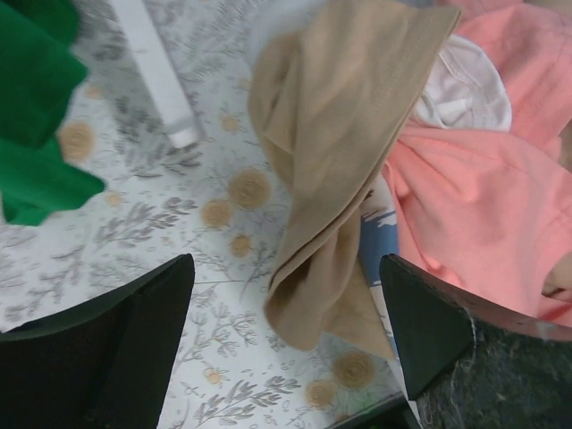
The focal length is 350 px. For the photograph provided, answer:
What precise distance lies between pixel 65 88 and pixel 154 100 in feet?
0.41

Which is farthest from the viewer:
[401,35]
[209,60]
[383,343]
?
[209,60]

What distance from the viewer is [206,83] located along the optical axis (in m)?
0.34

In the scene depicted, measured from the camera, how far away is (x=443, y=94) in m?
0.21

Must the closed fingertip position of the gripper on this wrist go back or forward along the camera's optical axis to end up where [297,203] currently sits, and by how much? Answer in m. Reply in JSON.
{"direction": "forward", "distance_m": 0.067}

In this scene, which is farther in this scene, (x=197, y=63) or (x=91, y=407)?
(x=197, y=63)

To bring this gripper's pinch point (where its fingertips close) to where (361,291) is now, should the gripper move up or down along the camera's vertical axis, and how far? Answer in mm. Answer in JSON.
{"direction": "down", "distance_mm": 28}

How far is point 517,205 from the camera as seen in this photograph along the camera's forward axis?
0.641ft

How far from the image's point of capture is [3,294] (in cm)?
35.2

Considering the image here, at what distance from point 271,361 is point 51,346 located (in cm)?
30.4

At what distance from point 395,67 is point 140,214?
0.27m

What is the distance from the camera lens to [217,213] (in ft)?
1.12

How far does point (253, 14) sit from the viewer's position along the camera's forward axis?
339 mm

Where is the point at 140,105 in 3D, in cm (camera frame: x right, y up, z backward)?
(-14.7, 11.2, -34.4)

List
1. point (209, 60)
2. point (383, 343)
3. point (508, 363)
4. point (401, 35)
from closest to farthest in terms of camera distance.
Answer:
point (508, 363) → point (401, 35) → point (383, 343) → point (209, 60)

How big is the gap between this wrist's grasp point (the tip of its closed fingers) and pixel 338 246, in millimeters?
65

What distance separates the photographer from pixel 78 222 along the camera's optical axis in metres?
0.35

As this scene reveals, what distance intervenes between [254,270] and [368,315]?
0.15 m

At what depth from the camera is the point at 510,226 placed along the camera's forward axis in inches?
7.76

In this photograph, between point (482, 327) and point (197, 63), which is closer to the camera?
point (482, 327)

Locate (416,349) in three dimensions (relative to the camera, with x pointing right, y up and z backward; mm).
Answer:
(41, -42, -112)

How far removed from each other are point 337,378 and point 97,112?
1.164 feet

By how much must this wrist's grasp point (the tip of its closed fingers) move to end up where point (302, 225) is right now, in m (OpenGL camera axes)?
(0.009, 0.014, -0.060)

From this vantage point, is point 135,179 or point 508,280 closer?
point 508,280

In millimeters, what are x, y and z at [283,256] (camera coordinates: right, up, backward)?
(-3, -22, -204)

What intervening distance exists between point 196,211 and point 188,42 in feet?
0.55

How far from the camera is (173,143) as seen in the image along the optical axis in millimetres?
319
